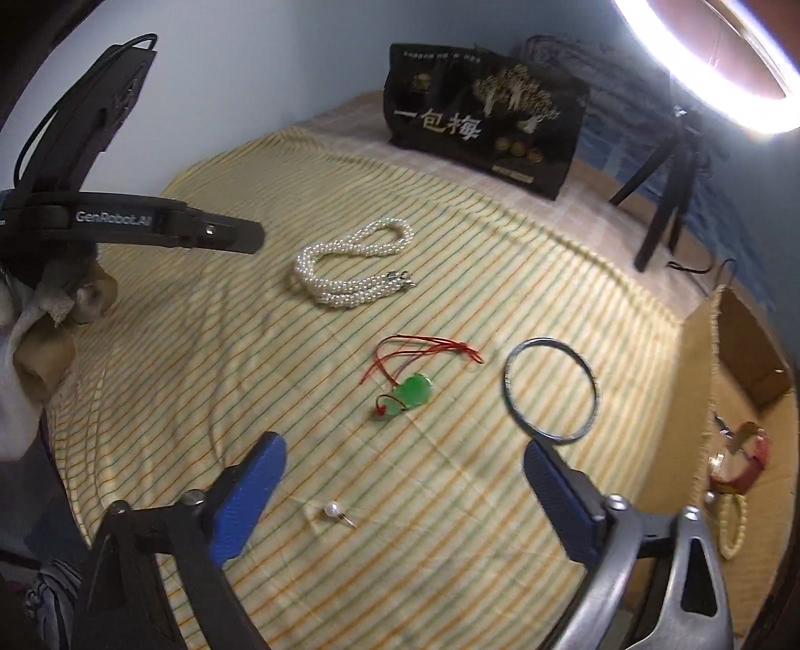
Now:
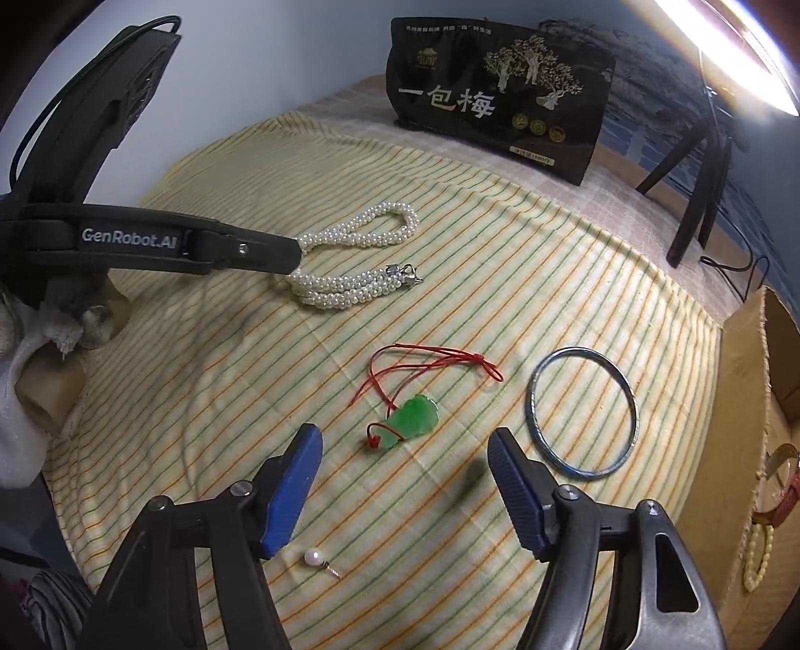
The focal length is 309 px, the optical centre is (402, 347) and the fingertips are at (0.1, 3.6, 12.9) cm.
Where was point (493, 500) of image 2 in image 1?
[478, 457]
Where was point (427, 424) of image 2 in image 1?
[424, 397]
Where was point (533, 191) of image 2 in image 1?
[512, 207]
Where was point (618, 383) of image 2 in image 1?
[581, 367]
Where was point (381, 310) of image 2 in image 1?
[383, 308]
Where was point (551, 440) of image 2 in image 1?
[524, 410]
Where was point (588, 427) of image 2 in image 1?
[555, 401]
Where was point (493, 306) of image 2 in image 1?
[475, 305]
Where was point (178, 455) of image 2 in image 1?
[205, 433]
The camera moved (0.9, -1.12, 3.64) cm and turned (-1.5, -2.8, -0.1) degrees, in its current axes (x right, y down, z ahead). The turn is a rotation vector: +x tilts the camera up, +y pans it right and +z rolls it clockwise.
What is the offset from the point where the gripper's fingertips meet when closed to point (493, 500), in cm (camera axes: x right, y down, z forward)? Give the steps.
In image 1: (478, 457)
Lens distortion: too large to triangulate
Depth ≈ 11.7 cm
Right of the camera ≈ 3.9 cm
Down from the camera ≈ 6.6 cm
Offset = (right, down, depth) − fingertips = (3.9, 6.6, 11.7) − (0.1, 3.6, 12.9) = (3.8, 3.0, -1.2) cm
Between the fingers? no
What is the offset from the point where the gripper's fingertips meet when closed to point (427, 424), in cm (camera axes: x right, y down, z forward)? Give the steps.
In image 1: (424, 397)
Lens distortion: small
Corrected for the turn = (424, 397) rotated by (1.5, 2.8, 0.1) degrees = (439, 389)
Shift in y = 389 − 424 = -35 px
Pixels from centre = 389 − 347 = 42 px
Depth = (focal length × move down − pixels from centre × move ahead) / shift = (309 × (-1.12) − 42 × 3.64) / (-35) = (-346.08 − 152.88) / (-35) = -498.96 / (-35) = 14.3 cm
Right of the camera = (x − centre x) × depth / focal length = (427 − 402) × 14.3 / 309 = 1.2 cm
Down from the camera = (y − centre y) × depth / focal length = (424 − 347) × 14.3 / 309 = 3.6 cm
Offset = (right, down, depth) − fingertips = (1.2, 3.6, 14.3) − (0.1, 3.6, 12.9) = (1.1, 0.0, 1.4) cm
Between the fingers? maybe
